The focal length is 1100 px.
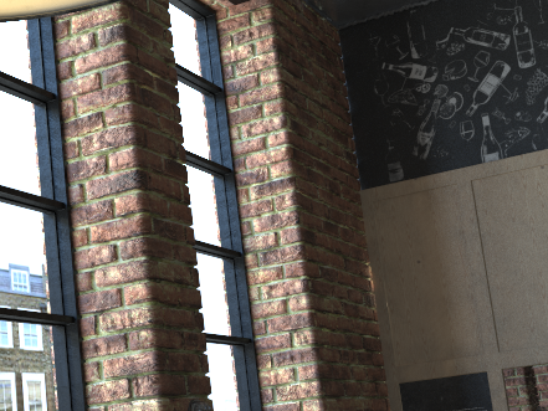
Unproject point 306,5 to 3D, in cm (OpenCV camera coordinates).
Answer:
(13, -87, 487)

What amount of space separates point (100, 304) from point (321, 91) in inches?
78.0

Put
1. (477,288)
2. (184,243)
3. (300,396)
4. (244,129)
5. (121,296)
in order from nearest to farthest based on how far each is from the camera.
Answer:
1. (121,296)
2. (184,243)
3. (300,396)
4. (244,129)
5. (477,288)

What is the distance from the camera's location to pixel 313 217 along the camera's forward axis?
4392 millimetres

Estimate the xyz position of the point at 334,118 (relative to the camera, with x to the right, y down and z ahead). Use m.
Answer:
(0.26, -0.38, 4.89)

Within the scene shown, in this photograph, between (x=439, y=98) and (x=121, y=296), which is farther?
(x=439, y=98)

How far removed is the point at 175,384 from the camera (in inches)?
121

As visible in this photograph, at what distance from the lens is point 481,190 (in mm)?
4799

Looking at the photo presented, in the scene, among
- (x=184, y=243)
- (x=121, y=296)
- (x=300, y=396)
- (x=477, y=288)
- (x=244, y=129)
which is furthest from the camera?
(x=477, y=288)

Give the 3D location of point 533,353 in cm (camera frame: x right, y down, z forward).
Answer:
(106, 61, 459)

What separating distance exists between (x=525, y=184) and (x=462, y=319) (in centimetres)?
62

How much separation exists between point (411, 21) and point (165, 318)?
2462 millimetres

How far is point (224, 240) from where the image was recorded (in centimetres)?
427

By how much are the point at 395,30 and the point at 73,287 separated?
2.48 metres

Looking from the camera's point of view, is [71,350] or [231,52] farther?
[231,52]

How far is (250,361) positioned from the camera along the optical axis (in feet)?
13.8

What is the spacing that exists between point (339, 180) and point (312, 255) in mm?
589

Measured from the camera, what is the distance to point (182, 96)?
13.7 ft

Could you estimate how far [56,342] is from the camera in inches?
121

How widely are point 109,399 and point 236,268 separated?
1.32 metres

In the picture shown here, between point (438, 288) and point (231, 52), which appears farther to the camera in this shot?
point (438, 288)

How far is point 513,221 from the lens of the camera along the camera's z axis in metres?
4.72

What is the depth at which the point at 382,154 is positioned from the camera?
5023 mm
